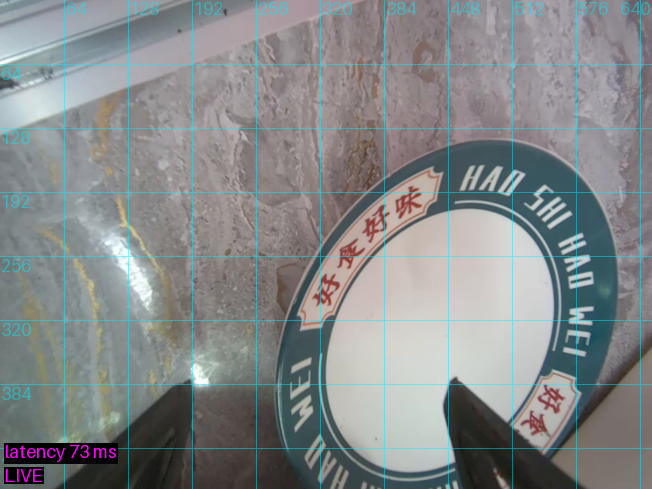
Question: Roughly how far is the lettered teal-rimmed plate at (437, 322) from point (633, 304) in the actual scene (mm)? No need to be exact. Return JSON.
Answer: {"answer_mm": 157}

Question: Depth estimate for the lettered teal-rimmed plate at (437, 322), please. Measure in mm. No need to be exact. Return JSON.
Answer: {"answer_mm": 137}

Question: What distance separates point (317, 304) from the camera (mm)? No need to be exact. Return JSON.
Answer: {"answer_mm": 107}

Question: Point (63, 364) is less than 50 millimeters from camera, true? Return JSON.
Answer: {"answer": false}

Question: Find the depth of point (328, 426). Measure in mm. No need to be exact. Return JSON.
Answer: {"answer_mm": 124}

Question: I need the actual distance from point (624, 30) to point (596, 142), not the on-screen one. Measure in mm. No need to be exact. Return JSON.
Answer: {"answer_mm": 51}

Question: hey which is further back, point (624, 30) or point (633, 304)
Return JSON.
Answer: {"answer": "point (633, 304)"}

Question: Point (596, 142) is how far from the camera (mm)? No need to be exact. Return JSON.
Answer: {"answer_mm": 151}

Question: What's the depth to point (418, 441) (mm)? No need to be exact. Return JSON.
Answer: {"answer_mm": 147}

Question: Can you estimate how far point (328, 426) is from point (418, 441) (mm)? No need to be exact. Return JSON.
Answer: {"answer_mm": 56}

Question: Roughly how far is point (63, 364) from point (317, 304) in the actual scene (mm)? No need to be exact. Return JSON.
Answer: {"answer_mm": 96}

